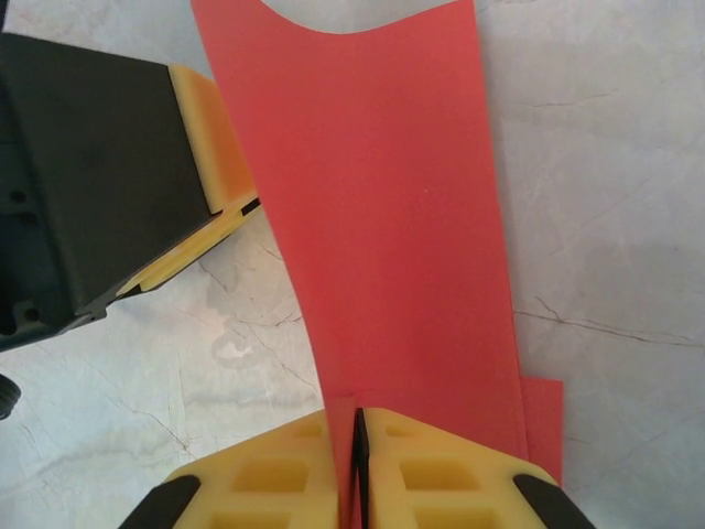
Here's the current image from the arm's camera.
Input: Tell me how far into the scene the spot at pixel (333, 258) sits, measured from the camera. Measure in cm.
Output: 13.6
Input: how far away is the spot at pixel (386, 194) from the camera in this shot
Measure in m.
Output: 0.127
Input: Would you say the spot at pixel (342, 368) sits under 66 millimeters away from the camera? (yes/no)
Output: No
